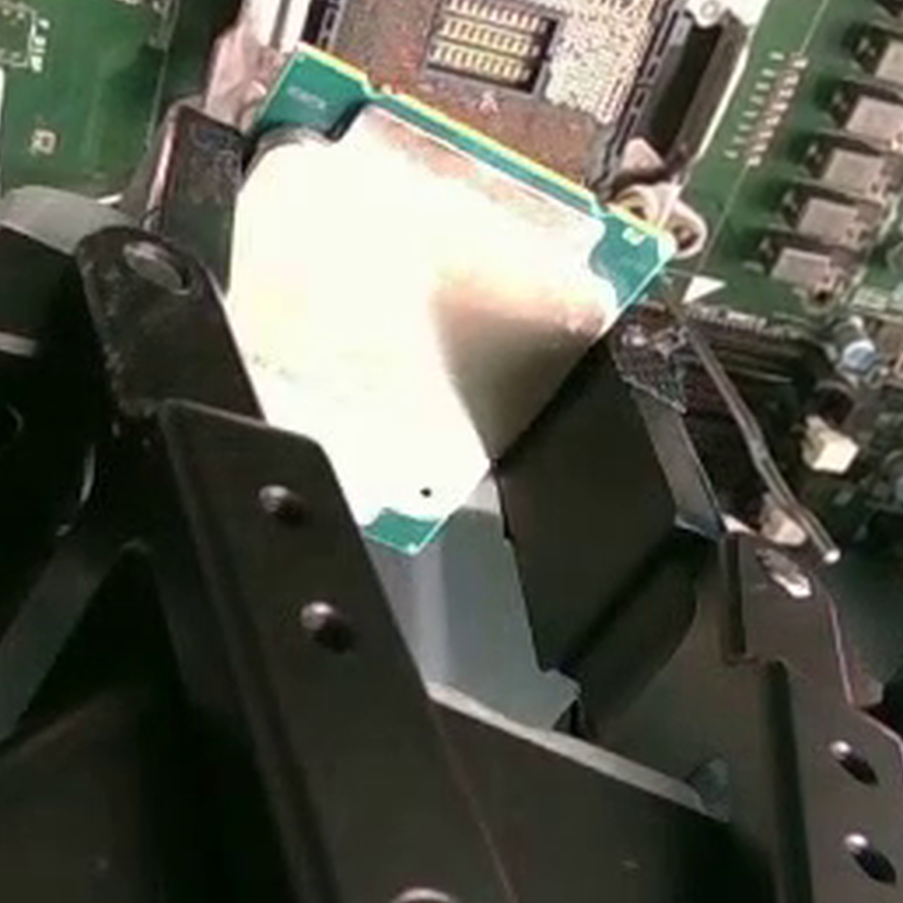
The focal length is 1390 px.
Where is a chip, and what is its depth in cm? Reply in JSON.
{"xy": [432, 288], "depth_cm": 13.8}
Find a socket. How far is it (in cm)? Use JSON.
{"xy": [505, 8], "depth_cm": 23.5}
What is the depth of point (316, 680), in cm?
7.6
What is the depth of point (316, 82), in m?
0.137
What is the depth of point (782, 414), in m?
0.278
